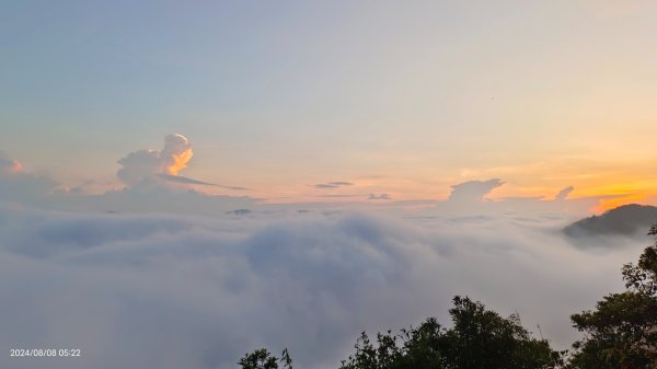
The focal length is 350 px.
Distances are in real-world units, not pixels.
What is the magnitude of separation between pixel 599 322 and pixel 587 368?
19.3ft

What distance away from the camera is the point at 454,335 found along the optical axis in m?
37.7

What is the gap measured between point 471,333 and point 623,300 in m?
15.2

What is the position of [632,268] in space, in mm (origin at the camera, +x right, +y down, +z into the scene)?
(20791, 5769, 23703)

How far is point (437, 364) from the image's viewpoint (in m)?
30.5

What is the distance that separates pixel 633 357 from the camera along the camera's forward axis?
59.9 ft

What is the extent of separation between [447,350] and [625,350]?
2131 centimetres

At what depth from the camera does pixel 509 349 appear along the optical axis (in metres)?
36.5

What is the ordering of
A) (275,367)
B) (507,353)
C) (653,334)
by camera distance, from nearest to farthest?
(653,334)
(275,367)
(507,353)

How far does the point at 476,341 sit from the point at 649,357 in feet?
66.5

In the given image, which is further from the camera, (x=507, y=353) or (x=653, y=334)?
(x=507, y=353)

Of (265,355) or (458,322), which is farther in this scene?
(458,322)

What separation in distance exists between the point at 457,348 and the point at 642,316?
1797cm

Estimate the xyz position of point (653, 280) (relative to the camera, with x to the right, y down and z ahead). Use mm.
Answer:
(21511, 6384, 22953)

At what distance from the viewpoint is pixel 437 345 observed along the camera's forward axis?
37.5m

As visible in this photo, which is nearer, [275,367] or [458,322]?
[275,367]

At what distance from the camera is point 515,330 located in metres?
38.5

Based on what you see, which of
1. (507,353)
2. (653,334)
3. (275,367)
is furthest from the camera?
(507,353)

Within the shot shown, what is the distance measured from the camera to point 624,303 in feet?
81.5

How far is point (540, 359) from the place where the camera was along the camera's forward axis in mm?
32250

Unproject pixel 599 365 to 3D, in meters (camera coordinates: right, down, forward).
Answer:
(21.98, 14.65, 28.09)

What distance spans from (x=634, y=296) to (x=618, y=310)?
1.87 m

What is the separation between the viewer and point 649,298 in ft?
77.2
